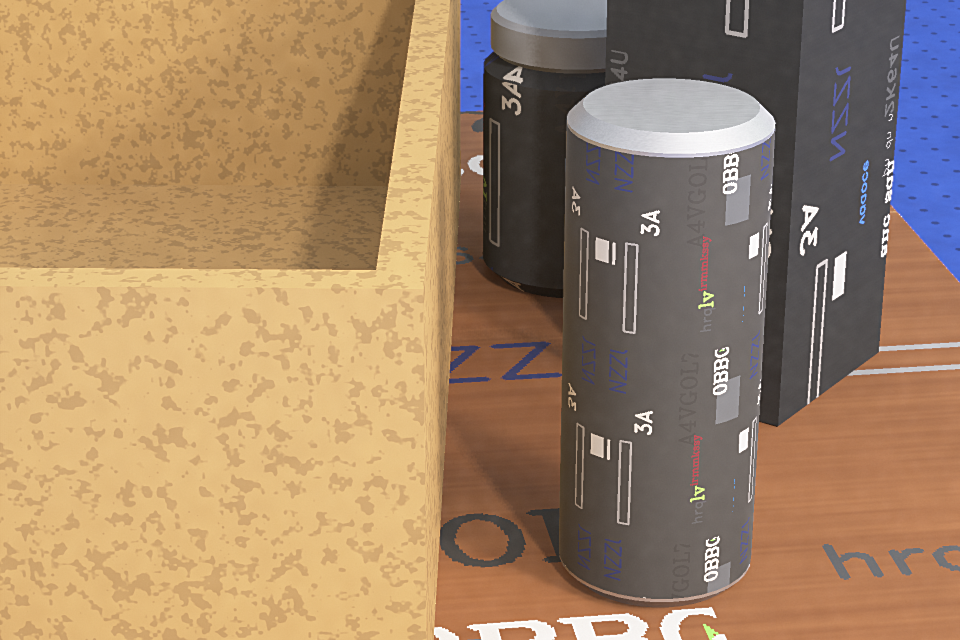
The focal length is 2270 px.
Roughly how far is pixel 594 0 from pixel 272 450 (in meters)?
0.330

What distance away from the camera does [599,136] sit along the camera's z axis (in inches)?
22.13

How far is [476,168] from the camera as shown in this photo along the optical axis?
0.933 metres

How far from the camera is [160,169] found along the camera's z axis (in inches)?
35.53

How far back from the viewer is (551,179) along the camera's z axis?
783 mm

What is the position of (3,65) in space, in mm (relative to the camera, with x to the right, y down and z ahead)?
(-186, -100, 886)

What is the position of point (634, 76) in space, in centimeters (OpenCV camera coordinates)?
(4.8, -7.5, 69.8)

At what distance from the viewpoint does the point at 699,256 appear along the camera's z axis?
1.853 ft

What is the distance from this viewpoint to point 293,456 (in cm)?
51.7

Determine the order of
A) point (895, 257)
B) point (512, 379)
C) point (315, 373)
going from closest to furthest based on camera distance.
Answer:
point (315, 373)
point (512, 379)
point (895, 257)

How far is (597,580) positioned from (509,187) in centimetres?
22.0

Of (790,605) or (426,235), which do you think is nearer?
(426,235)

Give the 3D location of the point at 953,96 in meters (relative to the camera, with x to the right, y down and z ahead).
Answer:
(0.737, -0.348, 3.528)

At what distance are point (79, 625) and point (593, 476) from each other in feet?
0.467

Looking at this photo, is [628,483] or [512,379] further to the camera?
[512,379]

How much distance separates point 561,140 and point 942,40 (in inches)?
124.14

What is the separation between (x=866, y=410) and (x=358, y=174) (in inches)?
10.38

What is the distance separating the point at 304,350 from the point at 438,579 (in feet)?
0.444

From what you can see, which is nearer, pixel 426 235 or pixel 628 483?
pixel 426 235

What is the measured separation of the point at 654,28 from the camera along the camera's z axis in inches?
27.09

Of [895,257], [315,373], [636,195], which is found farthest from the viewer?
[895,257]

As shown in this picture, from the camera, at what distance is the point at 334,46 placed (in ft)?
2.892

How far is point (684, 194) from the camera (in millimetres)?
558
